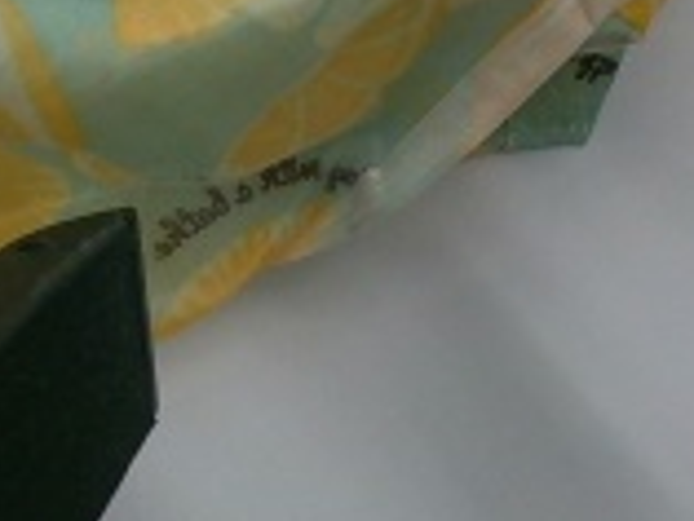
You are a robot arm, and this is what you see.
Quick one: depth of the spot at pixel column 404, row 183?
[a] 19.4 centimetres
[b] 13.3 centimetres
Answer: b
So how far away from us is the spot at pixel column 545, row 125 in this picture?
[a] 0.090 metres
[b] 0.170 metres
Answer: b
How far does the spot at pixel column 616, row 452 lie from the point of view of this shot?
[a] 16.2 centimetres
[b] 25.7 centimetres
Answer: a
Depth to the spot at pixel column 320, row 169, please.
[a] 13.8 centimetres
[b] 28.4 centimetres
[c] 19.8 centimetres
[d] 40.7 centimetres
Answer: a
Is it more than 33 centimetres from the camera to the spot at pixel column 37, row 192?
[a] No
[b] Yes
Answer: a
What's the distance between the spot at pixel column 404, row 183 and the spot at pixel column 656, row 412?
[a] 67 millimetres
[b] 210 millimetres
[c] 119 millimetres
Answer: a
